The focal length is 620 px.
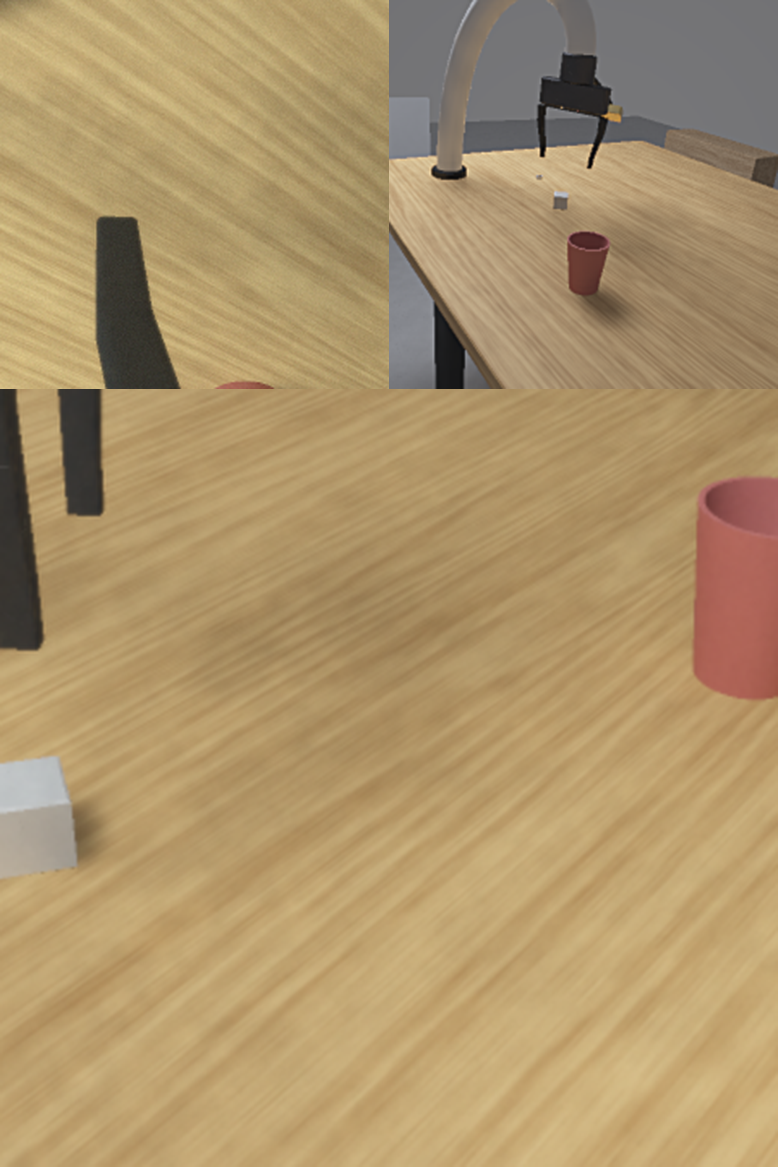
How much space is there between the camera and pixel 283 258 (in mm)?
334

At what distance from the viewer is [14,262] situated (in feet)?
1.066

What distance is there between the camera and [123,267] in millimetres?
129

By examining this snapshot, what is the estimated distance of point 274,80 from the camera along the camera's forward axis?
0.253m

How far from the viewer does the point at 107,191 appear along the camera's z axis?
29.2 centimetres

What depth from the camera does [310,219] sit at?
0.314 m

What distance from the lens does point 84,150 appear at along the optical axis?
0.894 ft

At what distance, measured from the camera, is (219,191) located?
0.297 metres
